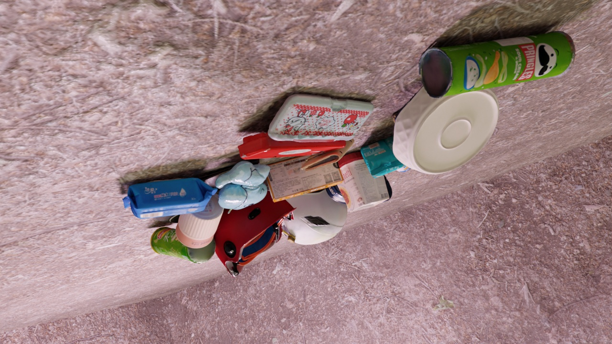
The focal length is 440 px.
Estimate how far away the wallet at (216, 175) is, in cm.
86.0
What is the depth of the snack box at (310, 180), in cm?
90.5
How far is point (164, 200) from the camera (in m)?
0.757
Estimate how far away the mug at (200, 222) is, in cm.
92.7
